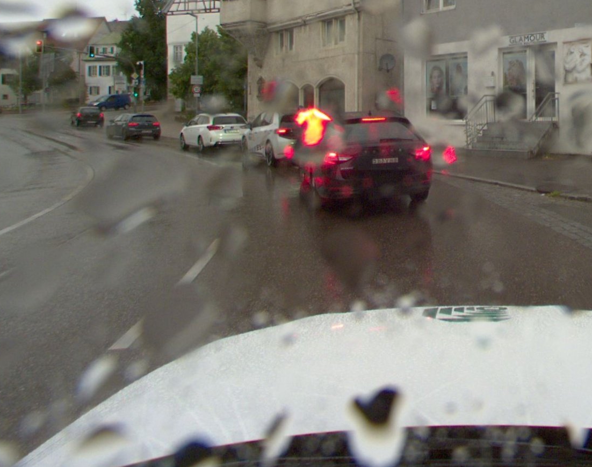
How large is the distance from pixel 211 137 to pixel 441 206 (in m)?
14.2

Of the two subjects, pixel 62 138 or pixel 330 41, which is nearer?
pixel 330 41

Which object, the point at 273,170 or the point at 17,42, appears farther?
the point at 17,42

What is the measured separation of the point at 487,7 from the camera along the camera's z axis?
14.9m

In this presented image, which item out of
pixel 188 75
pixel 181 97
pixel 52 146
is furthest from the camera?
pixel 181 97

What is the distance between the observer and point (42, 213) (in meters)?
10.1

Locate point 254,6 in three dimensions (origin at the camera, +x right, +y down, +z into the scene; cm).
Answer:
(-209, -1066, 2520)

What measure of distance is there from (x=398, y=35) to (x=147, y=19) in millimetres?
61106

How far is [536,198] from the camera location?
309 inches

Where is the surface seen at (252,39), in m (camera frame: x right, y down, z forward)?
(-2.17, -9.32, 26.23)

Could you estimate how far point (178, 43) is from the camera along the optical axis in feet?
184

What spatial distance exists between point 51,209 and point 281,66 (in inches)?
672

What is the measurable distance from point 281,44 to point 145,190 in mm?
16655

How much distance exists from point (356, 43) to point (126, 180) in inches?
420

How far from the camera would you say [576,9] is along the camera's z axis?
40.5ft

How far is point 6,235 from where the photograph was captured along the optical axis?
27.8ft

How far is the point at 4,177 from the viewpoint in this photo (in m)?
15.9

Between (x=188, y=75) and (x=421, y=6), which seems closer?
(x=421, y=6)

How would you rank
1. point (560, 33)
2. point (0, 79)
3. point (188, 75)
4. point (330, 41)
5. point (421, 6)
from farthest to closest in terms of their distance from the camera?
point (0, 79), point (188, 75), point (330, 41), point (421, 6), point (560, 33)

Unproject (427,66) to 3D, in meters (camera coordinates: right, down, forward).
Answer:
(4.52, -5.74, 17.70)

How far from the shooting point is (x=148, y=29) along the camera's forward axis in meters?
75.4

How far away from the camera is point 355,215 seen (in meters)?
7.39

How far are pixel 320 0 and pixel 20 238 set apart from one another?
17.1 m
